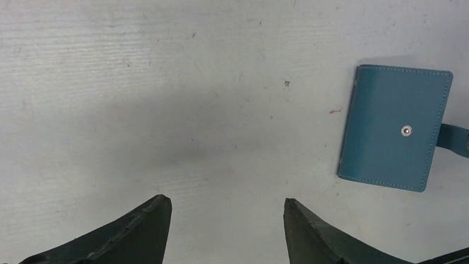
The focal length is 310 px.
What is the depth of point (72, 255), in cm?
7.8
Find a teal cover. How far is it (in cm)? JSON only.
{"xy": [399, 94], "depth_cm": 26.7}
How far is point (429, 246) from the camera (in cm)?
37.0
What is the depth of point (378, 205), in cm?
32.7
